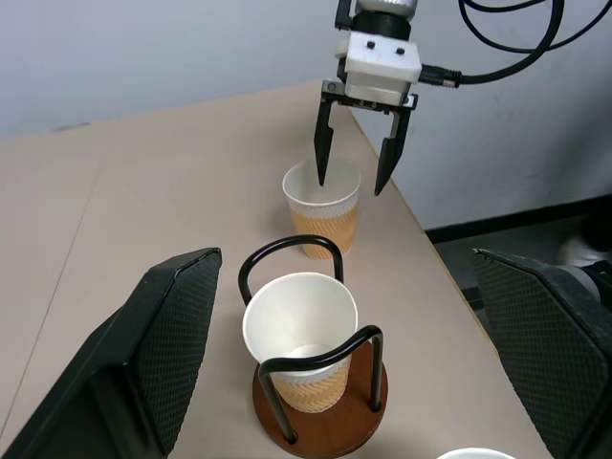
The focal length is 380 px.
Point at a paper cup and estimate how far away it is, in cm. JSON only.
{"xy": [323, 210], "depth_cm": 32.7}
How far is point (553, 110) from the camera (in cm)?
93.0
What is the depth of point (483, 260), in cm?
9.6
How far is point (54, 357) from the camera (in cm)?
34.1
